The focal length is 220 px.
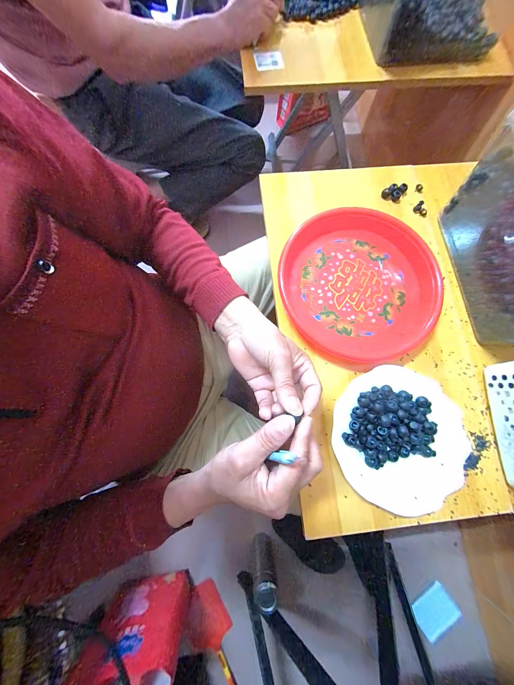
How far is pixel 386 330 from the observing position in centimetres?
35.8

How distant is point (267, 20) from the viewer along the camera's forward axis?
1.488ft

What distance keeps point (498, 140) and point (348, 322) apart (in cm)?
30.4

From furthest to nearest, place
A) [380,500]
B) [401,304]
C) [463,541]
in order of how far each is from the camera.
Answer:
[463,541] > [401,304] > [380,500]

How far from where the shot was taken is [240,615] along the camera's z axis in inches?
27.17

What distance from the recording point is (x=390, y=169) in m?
0.422

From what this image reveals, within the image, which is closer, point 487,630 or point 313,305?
point 313,305

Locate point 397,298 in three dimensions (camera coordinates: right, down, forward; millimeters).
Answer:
(234, -74, 370)

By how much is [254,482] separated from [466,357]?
1.261 feet

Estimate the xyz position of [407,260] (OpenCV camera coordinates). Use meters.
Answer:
(0.255, -0.138, 0.375)

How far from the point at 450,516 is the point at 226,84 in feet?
3.496

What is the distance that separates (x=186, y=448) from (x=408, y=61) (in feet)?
3.179

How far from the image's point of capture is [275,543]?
2.459 ft

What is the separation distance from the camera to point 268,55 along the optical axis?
18.84 inches

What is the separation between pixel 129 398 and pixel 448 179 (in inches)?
27.35

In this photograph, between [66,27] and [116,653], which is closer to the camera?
[66,27]

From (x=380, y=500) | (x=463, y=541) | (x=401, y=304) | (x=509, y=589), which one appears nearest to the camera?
(x=380, y=500)

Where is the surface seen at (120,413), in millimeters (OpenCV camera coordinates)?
(-212, 111, 345)

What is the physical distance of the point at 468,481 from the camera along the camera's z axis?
319mm

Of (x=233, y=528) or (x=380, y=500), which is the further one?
(x=233, y=528)

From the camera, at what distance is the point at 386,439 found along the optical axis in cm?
30.6

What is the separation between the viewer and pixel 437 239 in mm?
405

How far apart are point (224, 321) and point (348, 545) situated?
83.3cm
